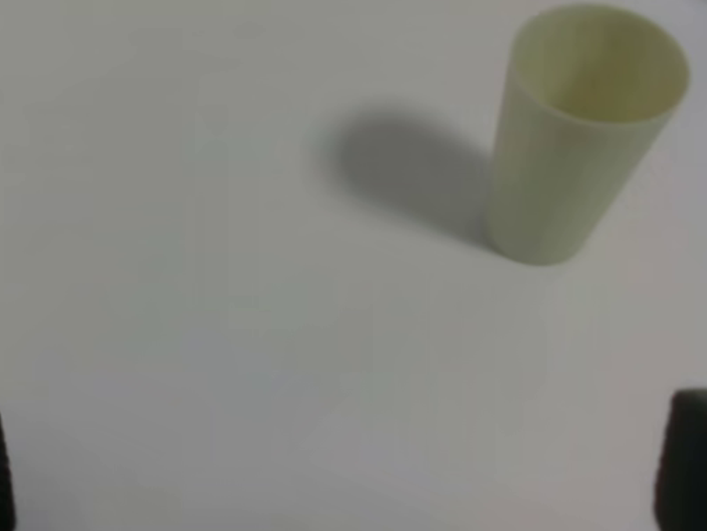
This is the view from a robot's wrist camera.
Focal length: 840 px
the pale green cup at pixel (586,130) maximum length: 4.4in
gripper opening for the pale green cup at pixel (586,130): 2.3in
